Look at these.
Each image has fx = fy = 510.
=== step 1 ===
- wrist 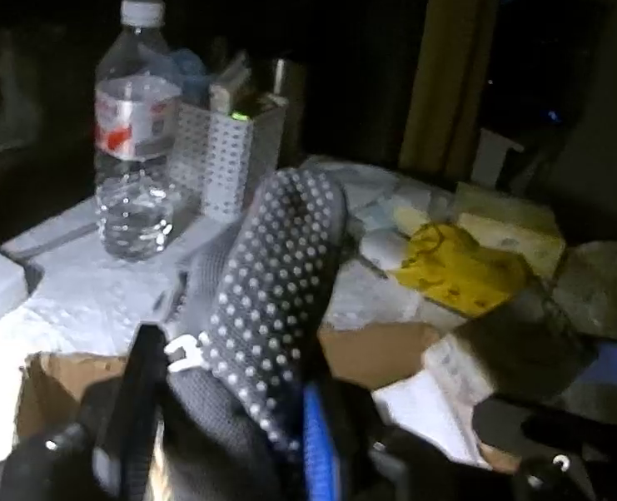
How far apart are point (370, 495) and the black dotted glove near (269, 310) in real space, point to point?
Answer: approx 45 millimetres
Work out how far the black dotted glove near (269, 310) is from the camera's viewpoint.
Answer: Depth: 107 millimetres.
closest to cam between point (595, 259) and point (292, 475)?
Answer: Going with point (292, 475).
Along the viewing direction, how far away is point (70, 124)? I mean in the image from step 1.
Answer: Around 531 millimetres.
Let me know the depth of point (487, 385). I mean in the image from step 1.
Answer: I'd estimate 165 millimetres.
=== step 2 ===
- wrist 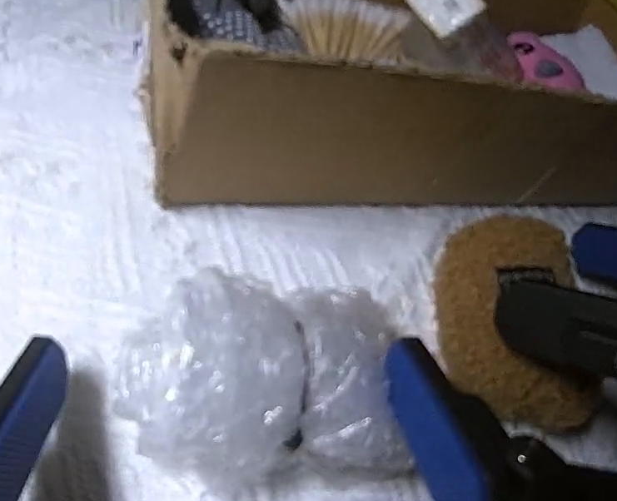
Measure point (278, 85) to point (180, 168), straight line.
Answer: About 42 millimetres apart.
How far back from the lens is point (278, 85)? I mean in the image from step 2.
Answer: Looks like 118 millimetres.
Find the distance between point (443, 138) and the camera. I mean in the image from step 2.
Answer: Approximately 151 millimetres.
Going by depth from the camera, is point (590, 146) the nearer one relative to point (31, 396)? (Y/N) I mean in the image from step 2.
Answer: N
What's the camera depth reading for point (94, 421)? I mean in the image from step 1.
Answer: I'd say 84 millimetres.
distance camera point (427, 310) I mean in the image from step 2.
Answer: Approximately 166 millimetres.
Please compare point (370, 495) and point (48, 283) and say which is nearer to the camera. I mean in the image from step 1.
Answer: Point (370, 495) is closer.
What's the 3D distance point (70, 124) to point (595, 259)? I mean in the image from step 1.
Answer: Just about 614 millimetres.
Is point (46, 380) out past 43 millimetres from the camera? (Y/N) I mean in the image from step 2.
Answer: Y
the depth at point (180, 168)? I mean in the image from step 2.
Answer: 143 millimetres, roughly.
